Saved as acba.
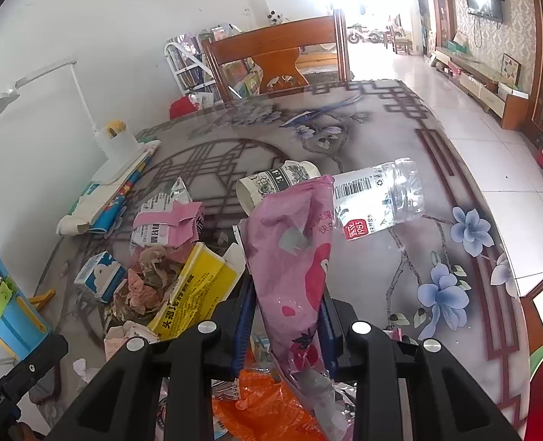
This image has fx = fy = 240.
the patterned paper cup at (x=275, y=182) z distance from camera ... 25.4 cm
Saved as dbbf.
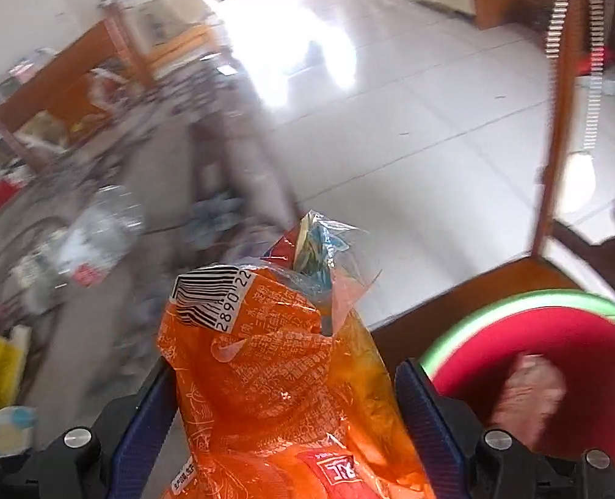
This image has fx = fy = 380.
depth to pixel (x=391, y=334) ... 54.1 cm
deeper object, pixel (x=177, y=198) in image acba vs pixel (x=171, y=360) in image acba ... Pixel (x=177, y=198) in image acba
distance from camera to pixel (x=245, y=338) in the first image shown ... 8.2 cm
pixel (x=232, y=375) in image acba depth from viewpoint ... 6.4 cm
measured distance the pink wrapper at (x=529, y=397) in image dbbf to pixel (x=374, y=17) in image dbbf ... 287.6 cm
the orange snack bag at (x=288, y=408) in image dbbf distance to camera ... 8.8 cm
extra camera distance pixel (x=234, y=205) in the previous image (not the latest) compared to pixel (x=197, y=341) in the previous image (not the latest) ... 24.4 cm
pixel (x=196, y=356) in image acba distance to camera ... 6.3 cm
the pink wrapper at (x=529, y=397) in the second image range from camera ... 29.1 cm
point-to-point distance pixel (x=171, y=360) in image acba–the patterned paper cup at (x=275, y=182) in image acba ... 21.2 cm
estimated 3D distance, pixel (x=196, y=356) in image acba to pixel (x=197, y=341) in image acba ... 0.7 cm
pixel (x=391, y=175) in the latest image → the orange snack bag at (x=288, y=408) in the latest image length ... 134.1 cm
